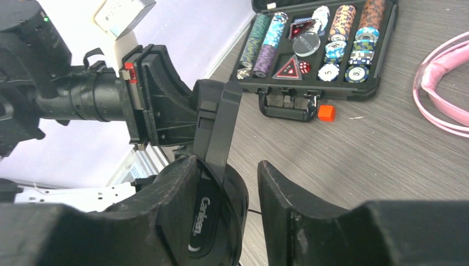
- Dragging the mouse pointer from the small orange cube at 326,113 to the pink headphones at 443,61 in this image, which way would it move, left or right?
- right
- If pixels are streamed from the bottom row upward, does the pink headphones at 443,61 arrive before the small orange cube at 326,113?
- no
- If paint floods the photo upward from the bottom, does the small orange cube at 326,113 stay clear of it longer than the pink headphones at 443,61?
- no
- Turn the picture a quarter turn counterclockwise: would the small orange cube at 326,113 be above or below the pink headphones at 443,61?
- below
